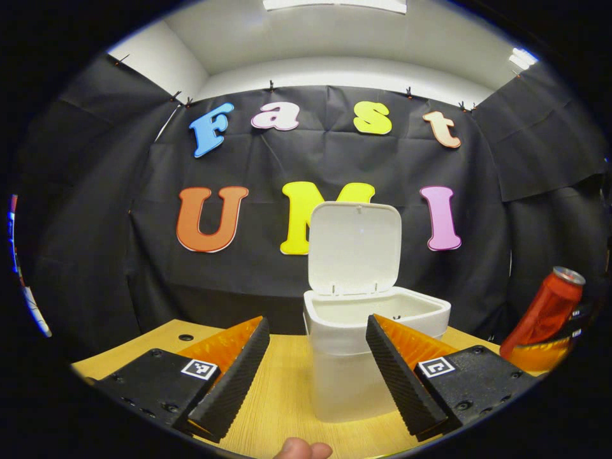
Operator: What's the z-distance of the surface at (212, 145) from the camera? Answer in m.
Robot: I'd say 0.750 m.
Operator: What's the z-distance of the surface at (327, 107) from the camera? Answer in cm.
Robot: About 77.8 cm from the camera.
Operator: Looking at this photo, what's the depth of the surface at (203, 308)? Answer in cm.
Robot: About 63.9 cm from the camera.
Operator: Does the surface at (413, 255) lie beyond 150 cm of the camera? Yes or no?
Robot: no
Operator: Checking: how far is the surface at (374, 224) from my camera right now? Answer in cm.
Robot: Close to 36.4 cm.
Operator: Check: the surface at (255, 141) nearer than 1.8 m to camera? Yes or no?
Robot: yes
